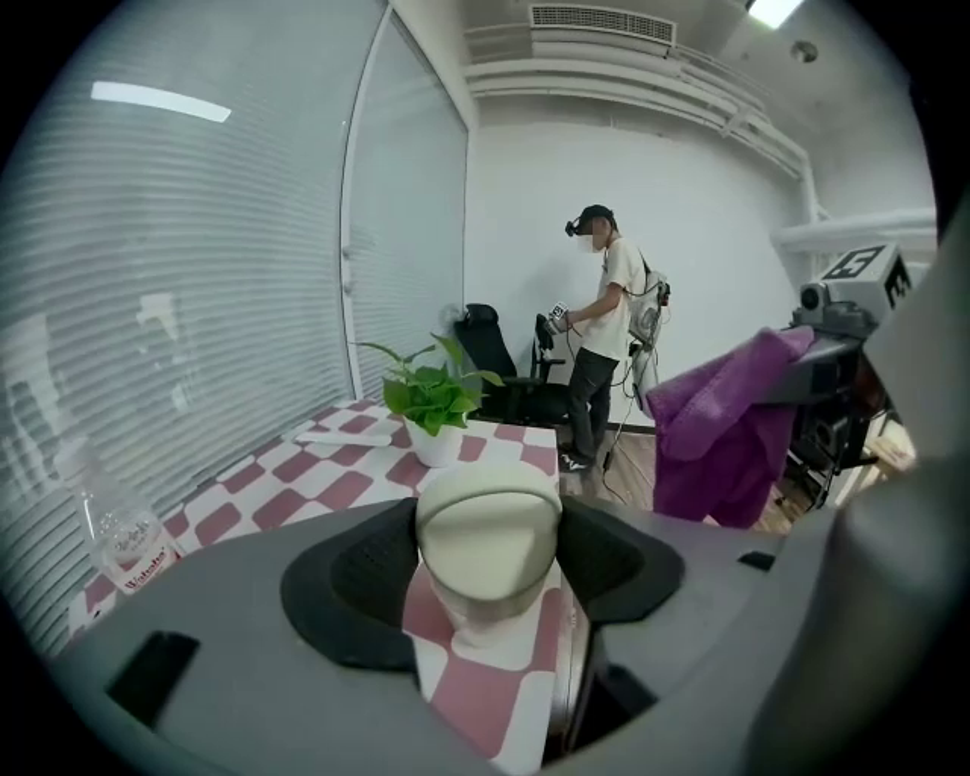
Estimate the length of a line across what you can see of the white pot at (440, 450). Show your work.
True size ≈ 8.1 cm
Edges: (412, 442), (460, 449)
Size in pixels = √((460 − 412)² + (449 − 442)²) = 49 px
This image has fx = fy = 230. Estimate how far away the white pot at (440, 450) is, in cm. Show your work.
Distance from the camera = focal length × true size ÷ size in pixels = 230 × 8.1 ÷ 49 = 38.0 cm
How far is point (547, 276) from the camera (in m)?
1.50
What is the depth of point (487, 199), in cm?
135.9
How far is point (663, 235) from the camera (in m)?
1.19
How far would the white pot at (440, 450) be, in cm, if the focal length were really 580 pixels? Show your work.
Distance from the camera = focal length × true size ÷ size in pixels = 580 × 8.1 ÷ 49 = 95.9 cm
